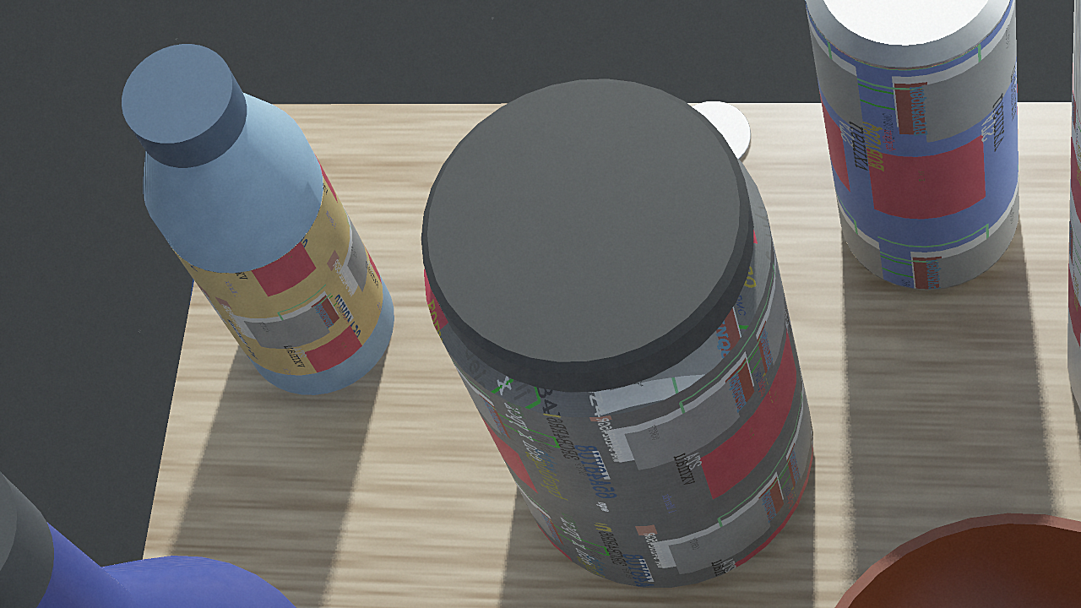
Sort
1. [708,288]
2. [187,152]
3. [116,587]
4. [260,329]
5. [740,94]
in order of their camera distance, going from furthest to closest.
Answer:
[740,94] → [260,329] → [187,152] → [708,288] → [116,587]

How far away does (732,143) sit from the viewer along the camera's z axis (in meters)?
0.749

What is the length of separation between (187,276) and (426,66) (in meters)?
0.225

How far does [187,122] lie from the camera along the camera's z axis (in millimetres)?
622

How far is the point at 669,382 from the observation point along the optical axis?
22.62 inches

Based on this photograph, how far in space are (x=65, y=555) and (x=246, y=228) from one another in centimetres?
23.8

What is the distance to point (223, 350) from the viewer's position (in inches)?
29.63

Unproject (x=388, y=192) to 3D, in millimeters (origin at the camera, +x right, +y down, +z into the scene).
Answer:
(-48, -36, 767)

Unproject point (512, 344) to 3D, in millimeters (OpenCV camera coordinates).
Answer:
(-7, 9, 567)

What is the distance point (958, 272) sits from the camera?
27.71 inches

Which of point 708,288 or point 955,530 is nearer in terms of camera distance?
point 708,288

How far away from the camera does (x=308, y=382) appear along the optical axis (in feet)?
2.401

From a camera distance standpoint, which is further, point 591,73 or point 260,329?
point 591,73

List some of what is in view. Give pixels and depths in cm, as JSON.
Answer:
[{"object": "jar", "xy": [622, 328], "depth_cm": 56.3}]

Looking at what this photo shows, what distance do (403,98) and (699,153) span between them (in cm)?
113.3

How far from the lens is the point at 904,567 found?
2.134 feet

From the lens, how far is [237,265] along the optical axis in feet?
2.173

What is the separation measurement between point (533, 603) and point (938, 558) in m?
0.120
